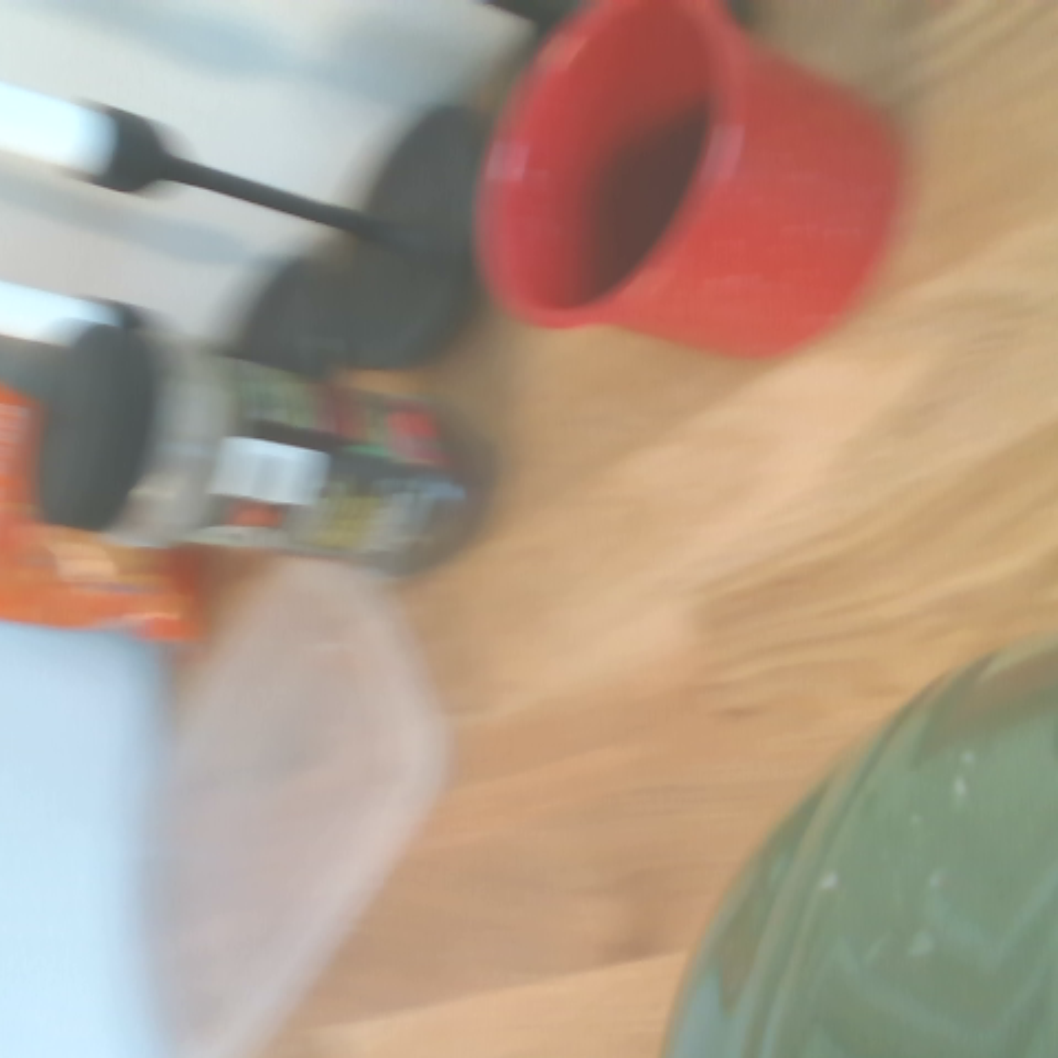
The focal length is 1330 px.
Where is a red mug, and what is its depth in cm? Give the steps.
Position in the image: (609, 181)
Edge pixels: (494, 142), (895, 203)
Apparent size = √((895 − 494)² + (203 − 142)²) = 406 px
Real size ≈ 11.5 cm
Distance = focal length × real size / apparent size = 1330 × 11.5 / 406 = 37.7 cm
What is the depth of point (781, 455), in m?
0.385
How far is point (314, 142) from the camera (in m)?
0.606
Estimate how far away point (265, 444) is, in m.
0.434
